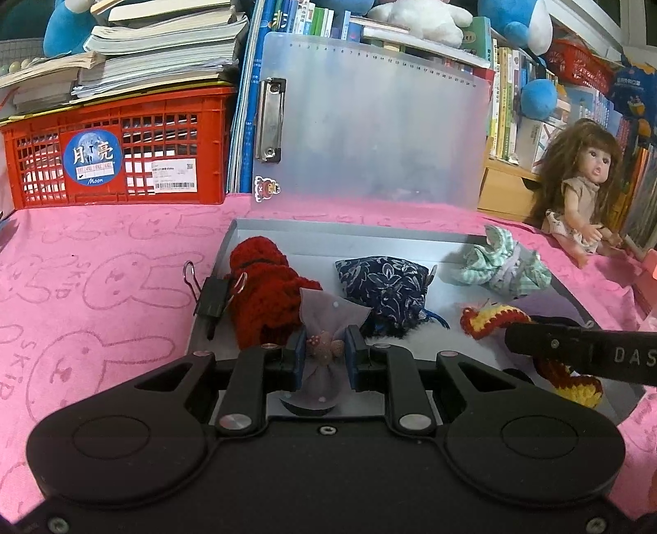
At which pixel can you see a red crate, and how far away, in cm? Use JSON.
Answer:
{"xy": [123, 144], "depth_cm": 30.0}

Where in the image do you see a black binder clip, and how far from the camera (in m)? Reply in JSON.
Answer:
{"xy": [213, 300], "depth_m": 0.162}

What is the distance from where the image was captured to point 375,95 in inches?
13.61

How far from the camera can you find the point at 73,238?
0.250 meters

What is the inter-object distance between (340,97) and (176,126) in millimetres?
200

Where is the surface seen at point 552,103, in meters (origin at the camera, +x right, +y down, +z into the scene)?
(0.392, -0.270, 0.373)

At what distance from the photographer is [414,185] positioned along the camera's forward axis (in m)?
0.406

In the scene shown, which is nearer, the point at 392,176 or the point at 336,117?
the point at 336,117

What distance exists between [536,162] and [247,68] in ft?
1.589

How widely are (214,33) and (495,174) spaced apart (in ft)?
1.459

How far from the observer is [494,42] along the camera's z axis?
365 mm

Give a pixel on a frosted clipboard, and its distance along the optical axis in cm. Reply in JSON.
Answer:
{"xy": [369, 123], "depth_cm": 36.1}

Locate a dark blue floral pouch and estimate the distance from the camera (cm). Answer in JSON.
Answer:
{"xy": [385, 287], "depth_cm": 20.2}

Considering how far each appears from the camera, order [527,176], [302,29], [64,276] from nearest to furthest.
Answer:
[64,276]
[302,29]
[527,176]

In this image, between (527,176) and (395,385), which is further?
(527,176)

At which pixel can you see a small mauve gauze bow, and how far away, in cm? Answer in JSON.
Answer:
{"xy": [328, 325], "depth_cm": 16.1}

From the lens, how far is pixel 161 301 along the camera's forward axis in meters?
0.201

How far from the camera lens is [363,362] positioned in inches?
3.93

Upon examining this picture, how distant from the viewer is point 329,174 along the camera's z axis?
1.220 ft

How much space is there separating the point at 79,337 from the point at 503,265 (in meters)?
0.340

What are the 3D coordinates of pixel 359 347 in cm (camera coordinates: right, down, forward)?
(1.2, 3.2, 10.8)

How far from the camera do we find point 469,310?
0.177m

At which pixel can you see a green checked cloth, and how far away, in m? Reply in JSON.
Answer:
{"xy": [500, 263], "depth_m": 0.238}
